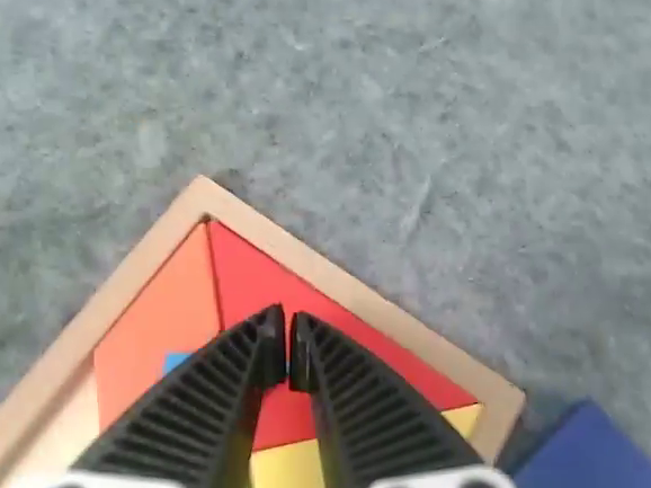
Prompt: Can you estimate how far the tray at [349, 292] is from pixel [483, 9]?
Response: Approx. 132 mm

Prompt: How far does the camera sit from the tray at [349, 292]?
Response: Approx. 157 mm

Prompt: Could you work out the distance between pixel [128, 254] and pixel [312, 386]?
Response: Approx. 85 mm

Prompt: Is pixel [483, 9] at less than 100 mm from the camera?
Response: No

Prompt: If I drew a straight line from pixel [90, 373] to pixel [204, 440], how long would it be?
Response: Approx. 79 mm

